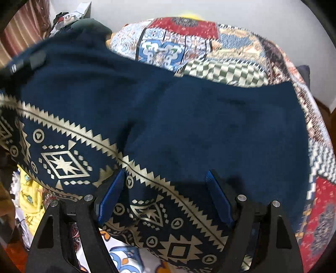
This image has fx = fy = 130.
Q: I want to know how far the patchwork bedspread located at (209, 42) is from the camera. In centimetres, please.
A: I'd say 30.8 centimetres.
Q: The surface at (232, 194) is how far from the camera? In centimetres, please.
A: Somewhere near 7.3 centimetres.
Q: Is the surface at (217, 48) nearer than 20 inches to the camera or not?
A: yes
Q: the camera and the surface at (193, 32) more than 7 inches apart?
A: yes
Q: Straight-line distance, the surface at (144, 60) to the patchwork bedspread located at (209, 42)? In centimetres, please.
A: That's roughly 21.8 centimetres.
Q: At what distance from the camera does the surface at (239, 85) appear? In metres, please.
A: 0.217 metres or so.
